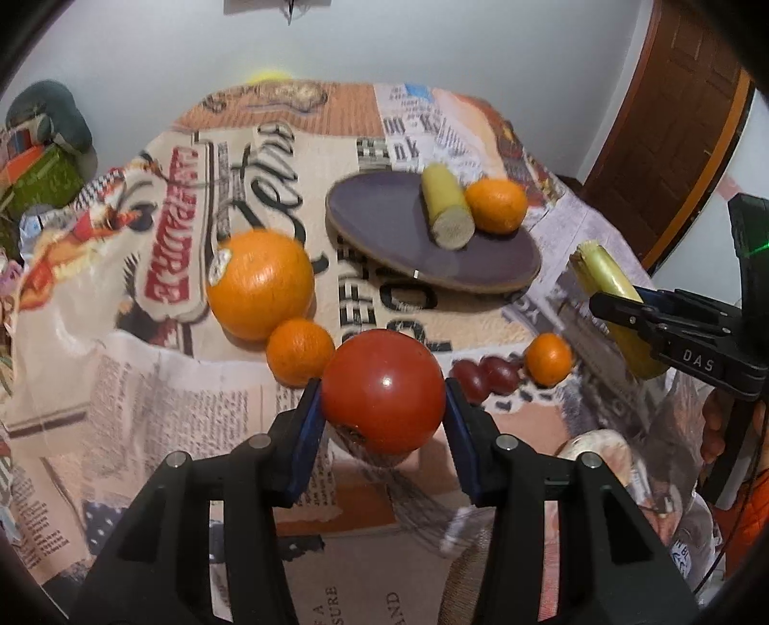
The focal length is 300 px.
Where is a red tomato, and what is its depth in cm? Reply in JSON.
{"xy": [383, 387], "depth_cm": 8.9}
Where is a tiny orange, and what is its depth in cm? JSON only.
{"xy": [548, 359], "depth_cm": 16.0}
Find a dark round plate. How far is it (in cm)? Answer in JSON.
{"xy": [375, 209], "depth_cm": 24.7}
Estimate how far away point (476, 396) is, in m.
0.15
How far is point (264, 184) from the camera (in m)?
0.26
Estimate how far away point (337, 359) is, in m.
0.10
